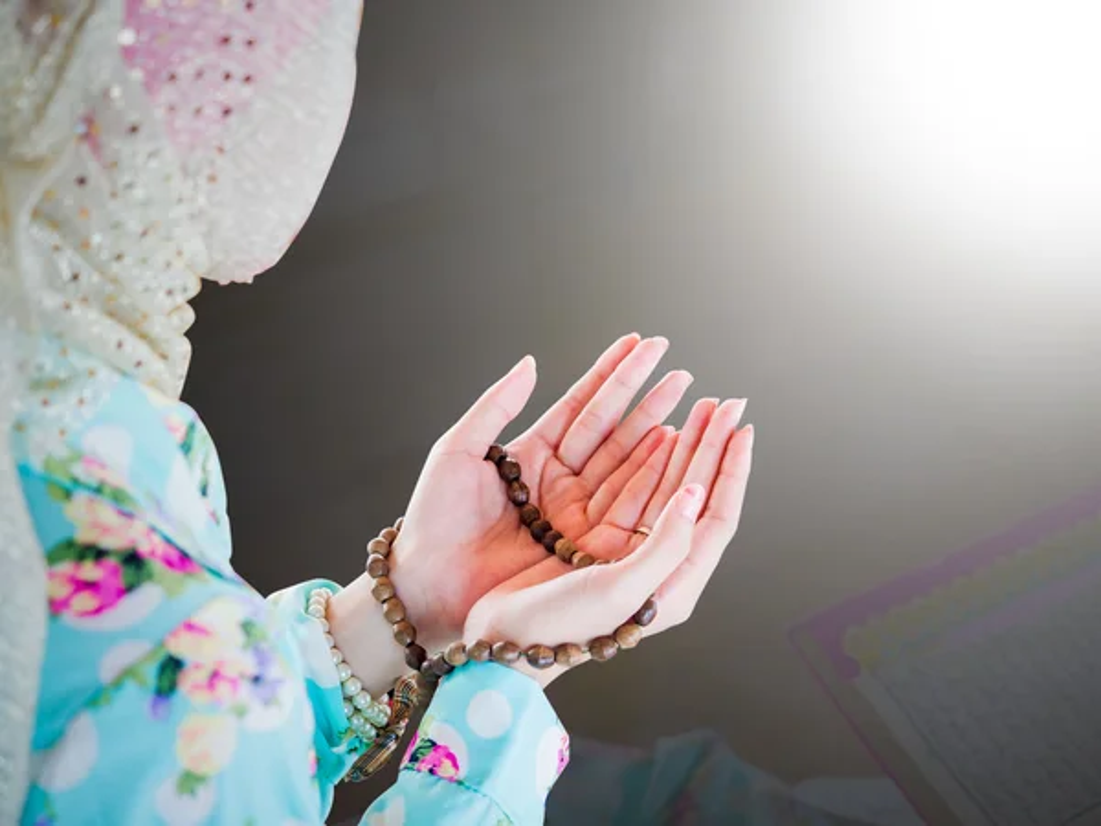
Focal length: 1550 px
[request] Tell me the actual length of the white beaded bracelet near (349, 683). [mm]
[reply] around 63 mm
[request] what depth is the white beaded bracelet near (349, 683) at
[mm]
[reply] The white beaded bracelet near (349, 683) sits about 617 mm away.
